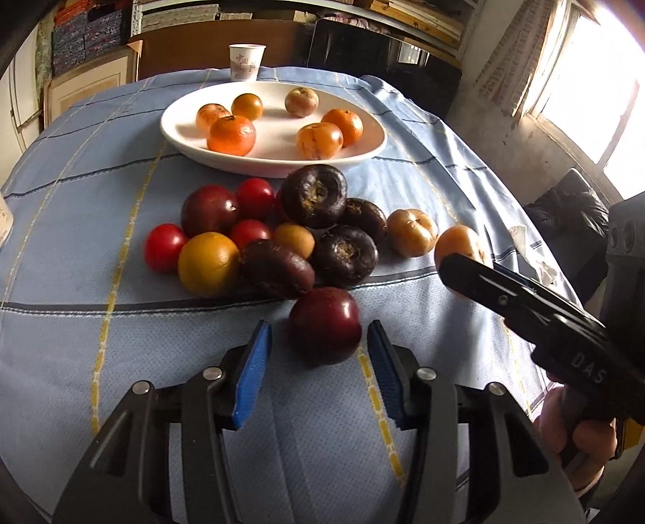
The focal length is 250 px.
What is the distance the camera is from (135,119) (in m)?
0.244

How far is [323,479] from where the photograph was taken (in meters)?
0.088

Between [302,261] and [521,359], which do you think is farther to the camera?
[521,359]

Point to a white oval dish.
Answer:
[274, 157]

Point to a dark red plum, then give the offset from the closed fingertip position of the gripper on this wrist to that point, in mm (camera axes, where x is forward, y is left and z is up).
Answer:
(325, 331), offset (-20, -3, 5)

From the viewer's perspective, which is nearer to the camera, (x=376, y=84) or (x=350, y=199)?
(x=350, y=199)

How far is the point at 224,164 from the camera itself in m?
0.168

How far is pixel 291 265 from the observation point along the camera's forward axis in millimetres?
121

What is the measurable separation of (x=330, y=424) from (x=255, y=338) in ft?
0.201

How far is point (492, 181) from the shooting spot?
325 millimetres

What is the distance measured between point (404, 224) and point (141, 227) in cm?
20.0

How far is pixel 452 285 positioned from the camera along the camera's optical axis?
107 mm

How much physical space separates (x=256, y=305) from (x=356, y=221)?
0.276 feet

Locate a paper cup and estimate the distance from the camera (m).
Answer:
[247, 61], 0.339 m

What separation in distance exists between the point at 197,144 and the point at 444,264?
244mm

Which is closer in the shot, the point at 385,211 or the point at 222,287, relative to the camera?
the point at 222,287

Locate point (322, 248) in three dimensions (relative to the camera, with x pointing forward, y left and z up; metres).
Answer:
(0.155, -0.002, 0.011)

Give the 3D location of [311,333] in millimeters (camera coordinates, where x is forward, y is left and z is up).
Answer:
(111, 4, -31)

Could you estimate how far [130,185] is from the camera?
17.3cm

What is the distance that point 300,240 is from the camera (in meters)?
0.151
